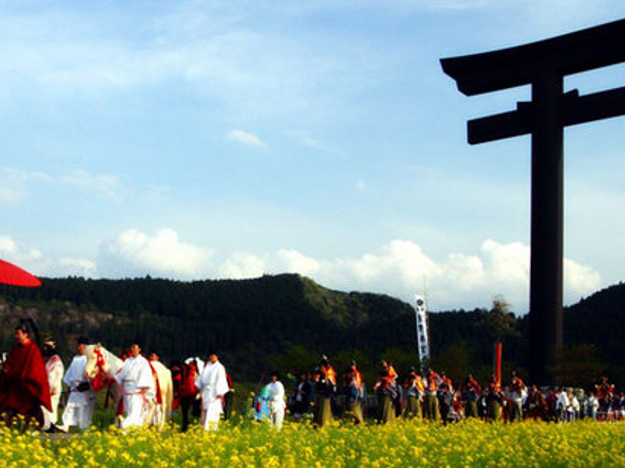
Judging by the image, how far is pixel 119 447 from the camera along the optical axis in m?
9.80

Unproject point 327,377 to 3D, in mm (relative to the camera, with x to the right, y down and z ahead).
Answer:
(364, 3448, 22481)

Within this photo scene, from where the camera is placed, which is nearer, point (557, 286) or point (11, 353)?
point (11, 353)

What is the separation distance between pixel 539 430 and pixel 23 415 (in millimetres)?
9311

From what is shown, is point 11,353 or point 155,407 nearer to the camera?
point 11,353

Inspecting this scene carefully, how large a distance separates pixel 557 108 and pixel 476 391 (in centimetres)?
874

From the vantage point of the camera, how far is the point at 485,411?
27.0 metres

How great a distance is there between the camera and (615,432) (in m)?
19.3

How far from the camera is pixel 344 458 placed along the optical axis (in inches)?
460

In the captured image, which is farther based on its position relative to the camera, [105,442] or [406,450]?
[406,450]

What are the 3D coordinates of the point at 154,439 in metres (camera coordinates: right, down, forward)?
(-1.81, 2.36, 10.68)

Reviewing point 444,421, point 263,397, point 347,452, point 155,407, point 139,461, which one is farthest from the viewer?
point 444,421

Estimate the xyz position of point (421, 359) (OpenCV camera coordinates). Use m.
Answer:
(7.35, 8.42, 63.04)

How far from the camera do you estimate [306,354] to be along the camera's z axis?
71.6 m

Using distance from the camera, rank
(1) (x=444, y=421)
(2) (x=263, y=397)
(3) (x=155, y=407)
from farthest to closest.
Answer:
(1) (x=444, y=421)
(2) (x=263, y=397)
(3) (x=155, y=407)

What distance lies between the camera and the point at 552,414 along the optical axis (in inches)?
1149

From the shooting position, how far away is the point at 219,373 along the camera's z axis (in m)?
18.2

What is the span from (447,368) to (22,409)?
4361 centimetres

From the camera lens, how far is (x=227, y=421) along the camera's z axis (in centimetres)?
1338

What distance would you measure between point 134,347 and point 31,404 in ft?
7.15

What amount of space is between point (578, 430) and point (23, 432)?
427 inches

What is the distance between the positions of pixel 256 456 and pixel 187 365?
10345mm

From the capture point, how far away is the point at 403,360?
202ft
